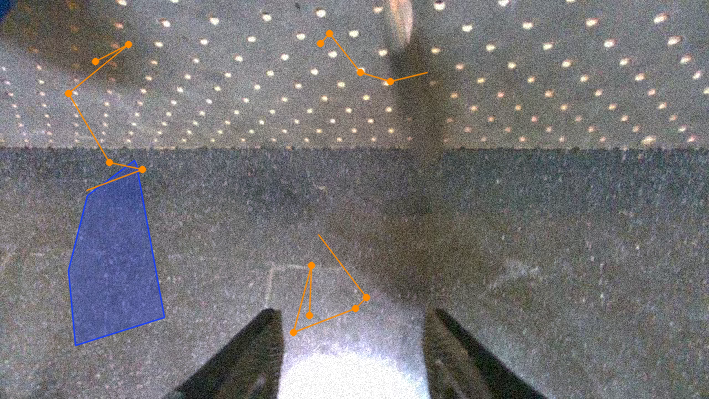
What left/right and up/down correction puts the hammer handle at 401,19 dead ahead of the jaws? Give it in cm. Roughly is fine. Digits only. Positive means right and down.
[+2, -7]

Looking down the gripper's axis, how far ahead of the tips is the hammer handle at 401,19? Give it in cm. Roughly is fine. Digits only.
11

